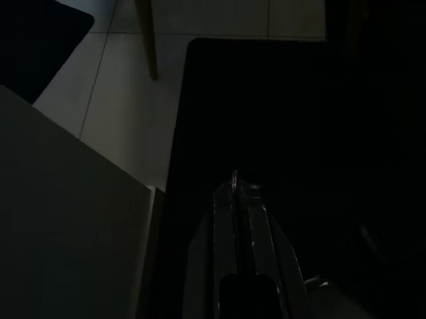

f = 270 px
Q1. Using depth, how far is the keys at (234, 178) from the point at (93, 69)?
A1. Approx. 38.9 inches.

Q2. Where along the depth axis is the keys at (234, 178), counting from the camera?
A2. Approx. 4.1 inches.

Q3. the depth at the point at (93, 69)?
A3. Approx. 36.7 inches.

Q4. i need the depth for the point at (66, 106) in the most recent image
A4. Approx. 35.2 inches.

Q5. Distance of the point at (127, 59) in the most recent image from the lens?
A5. Approx. 36.3 inches.

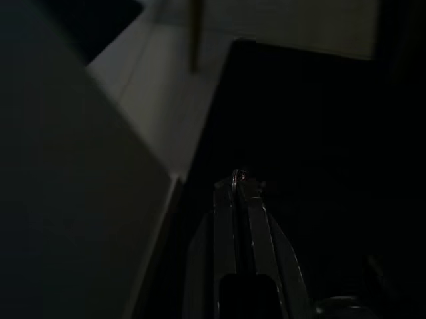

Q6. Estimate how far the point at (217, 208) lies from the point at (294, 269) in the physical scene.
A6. Approx. 1.2 inches.

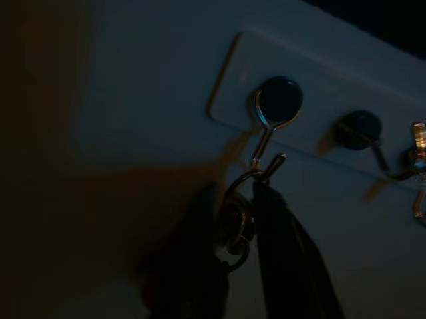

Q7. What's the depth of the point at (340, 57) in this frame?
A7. Approx. 4.4 inches.

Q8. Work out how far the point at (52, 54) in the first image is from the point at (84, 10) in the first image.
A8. Approx. 8.9 inches.

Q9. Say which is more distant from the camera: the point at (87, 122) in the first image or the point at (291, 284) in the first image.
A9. The point at (87, 122) in the first image.

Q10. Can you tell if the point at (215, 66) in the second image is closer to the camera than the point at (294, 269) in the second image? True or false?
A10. False.

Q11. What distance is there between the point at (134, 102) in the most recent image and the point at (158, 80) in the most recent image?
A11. Approx. 0.5 inches.

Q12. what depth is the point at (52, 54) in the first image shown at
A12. Approx. 36.9 inches.

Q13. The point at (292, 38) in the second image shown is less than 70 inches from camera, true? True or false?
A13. True.

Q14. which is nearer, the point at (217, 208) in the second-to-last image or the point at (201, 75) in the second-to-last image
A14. The point at (217, 208) in the second-to-last image.

